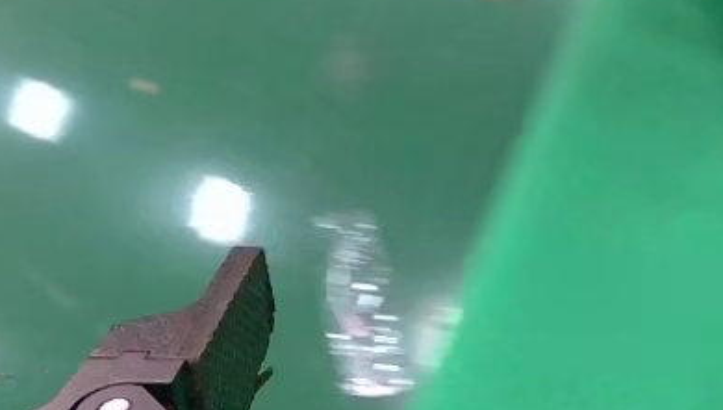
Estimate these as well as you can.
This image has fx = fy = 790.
(1) What's the range from the camera to the surface at (468, 294)? I need it in centimetres. Number only.
Solution: 26.2
(2) What's the range from the camera to the surface at (494, 164)? I need it in centimetres. Number only.
Solution: 26.7
(3) What's the range from the camera to the surface at (197, 373)? I need it in centimetres. Number only.
Solution: 12.0
